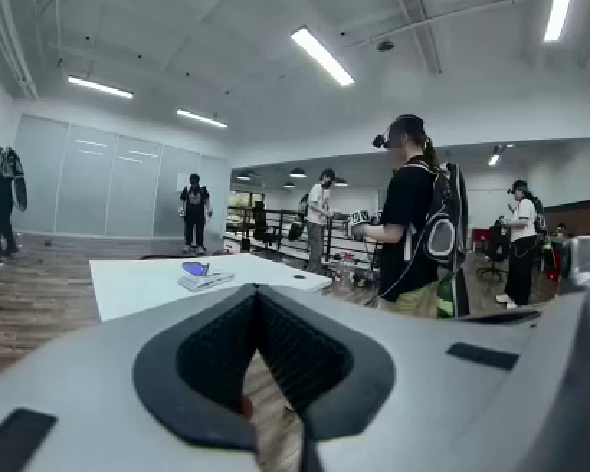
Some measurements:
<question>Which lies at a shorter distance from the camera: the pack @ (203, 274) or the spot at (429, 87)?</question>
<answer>the pack @ (203, 274)</answer>
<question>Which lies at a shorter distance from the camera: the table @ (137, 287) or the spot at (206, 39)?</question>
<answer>the table @ (137, 287)</answer>
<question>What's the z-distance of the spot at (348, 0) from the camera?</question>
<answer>around 164.2 centimetres</answer>
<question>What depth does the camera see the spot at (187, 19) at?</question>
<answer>around 182.6 centimetres</answer>
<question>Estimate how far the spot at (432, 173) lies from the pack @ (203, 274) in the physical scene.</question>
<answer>around 104.2 centimetres</answer>
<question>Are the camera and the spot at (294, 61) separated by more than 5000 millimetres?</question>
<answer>no</answer>
